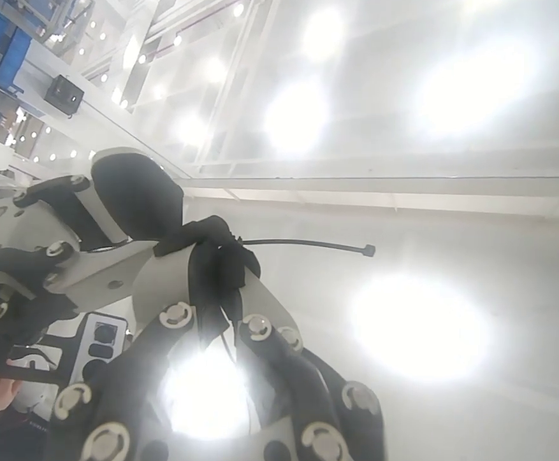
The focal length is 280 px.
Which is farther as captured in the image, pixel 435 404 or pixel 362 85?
pixel 362 85

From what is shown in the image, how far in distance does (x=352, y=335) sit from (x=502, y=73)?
16.719 ft

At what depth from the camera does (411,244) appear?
226.20 inches

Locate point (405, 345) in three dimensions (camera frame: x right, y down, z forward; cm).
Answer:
(209.8, 204.1, 532.0)

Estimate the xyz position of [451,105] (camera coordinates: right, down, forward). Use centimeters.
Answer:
(290.1, -215.0, 597.5)

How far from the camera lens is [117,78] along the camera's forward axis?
371.29 inches

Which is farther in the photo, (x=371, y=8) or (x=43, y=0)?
(x=371, y=8)

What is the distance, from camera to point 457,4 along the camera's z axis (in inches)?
258.41

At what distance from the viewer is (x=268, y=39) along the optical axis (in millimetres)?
8728

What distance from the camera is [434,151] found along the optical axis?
19.171 feet

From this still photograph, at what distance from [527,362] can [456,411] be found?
121.3 centimetres

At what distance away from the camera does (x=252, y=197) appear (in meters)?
7.280

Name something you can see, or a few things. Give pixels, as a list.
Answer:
- thin black plastic zip tie (304, 242)

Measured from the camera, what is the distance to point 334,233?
6371 mm

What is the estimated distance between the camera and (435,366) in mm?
5096

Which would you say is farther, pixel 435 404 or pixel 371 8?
pixel 371 8

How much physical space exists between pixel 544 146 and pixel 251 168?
5.243 metres

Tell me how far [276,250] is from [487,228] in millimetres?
3704
